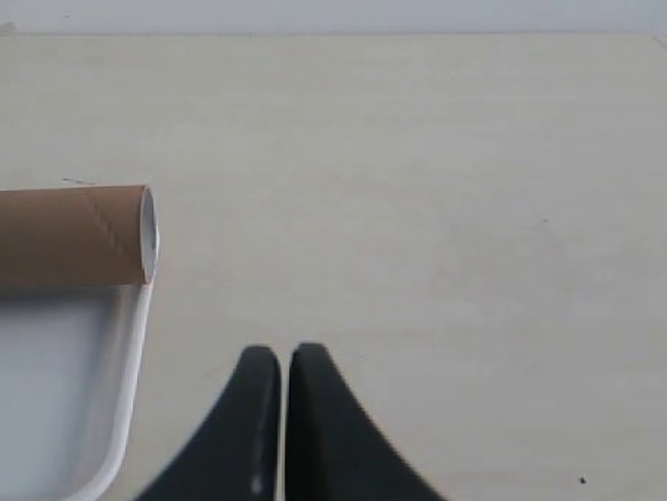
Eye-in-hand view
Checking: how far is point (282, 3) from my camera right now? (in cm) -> 63.0 centimetres.
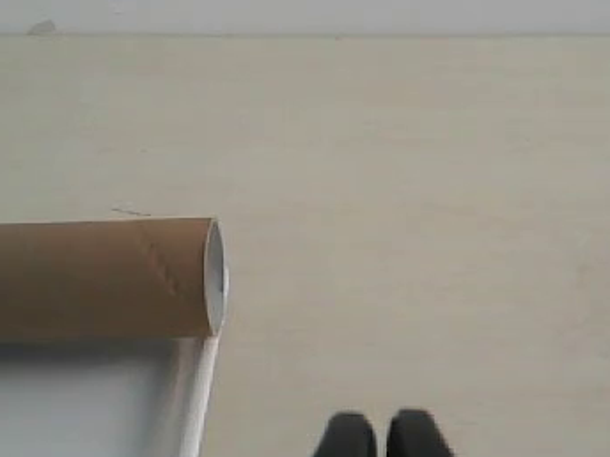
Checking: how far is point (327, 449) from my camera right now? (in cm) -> 10.3 centimetres.
